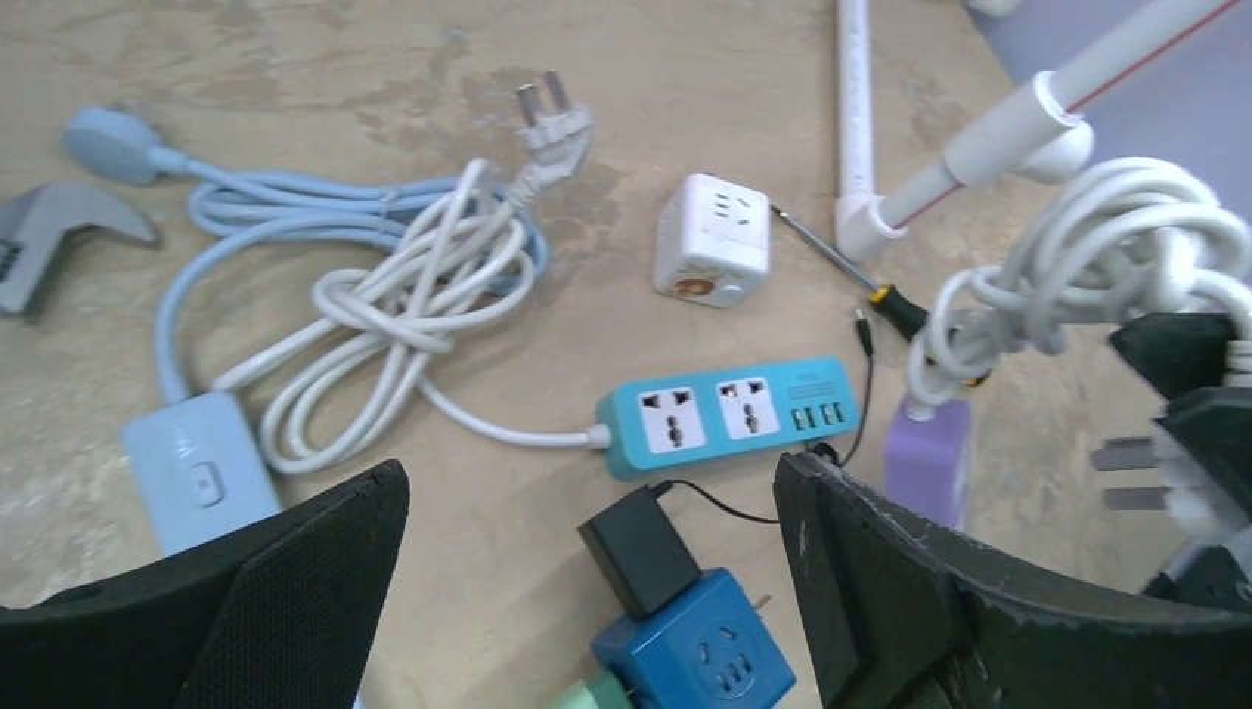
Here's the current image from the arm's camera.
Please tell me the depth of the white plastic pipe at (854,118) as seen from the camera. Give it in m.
0.494
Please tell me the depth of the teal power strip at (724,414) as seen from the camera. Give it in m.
0.359
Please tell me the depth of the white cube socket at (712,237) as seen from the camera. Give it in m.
0.363
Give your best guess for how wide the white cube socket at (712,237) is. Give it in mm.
72
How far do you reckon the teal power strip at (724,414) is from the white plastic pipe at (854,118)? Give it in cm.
28.5
